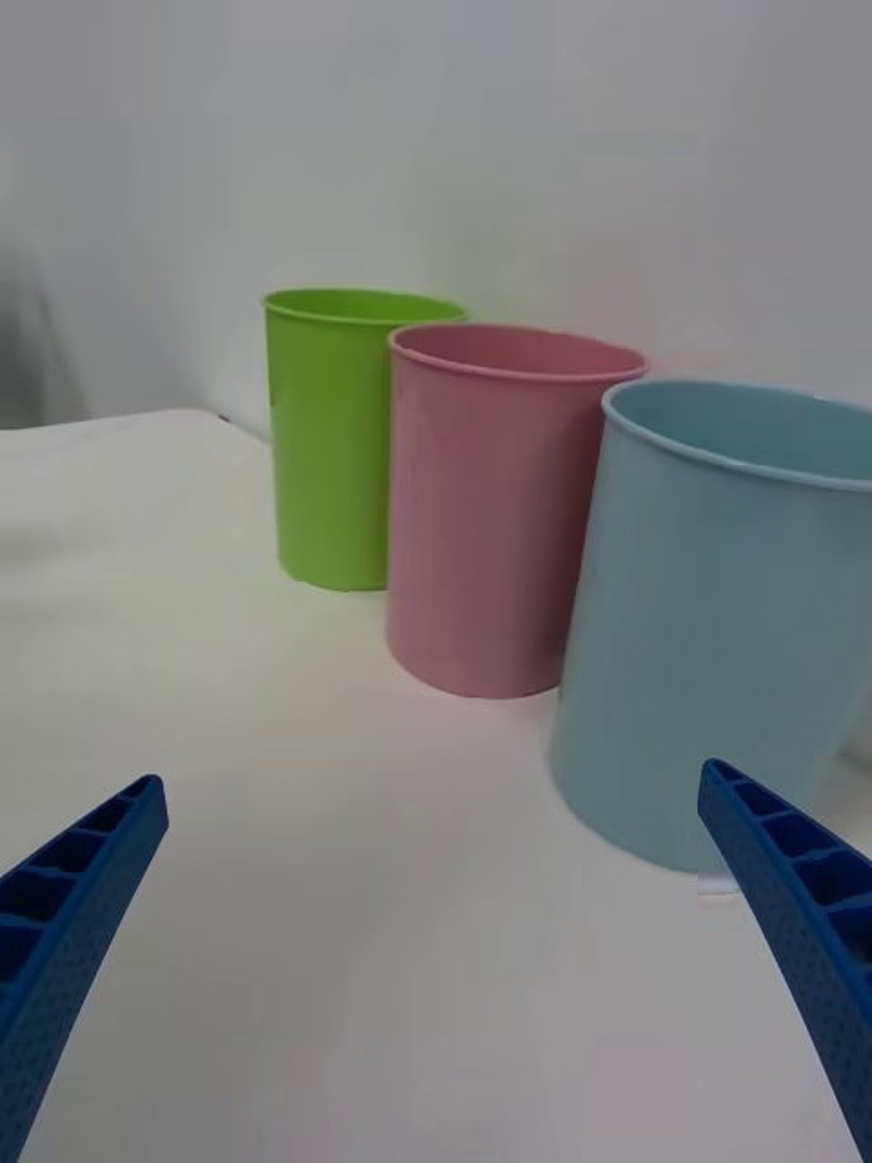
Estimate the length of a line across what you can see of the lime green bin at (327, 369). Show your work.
Physical span ≈ 26.8 cm
Edges: (364, 289), (364, 589)
Span in pixels = 589 − 289 = 300 px
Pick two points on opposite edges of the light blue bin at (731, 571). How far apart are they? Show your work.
Physical span ≈ 26.4 cm
Edges: (687, 868), (758, 387)
Span in pixels = √((758 − 687)² + (868 − 387)²) = 486 px
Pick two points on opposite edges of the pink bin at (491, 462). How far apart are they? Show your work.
Physical span ≈ 26.6 cm
Edges: (515, 695), (517, 328)
Span in pixels = √((517 − 515)² + (695 − 328)²) = 367 px
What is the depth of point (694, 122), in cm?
42.6
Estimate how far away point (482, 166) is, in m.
0.552
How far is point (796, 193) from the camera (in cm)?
39.7
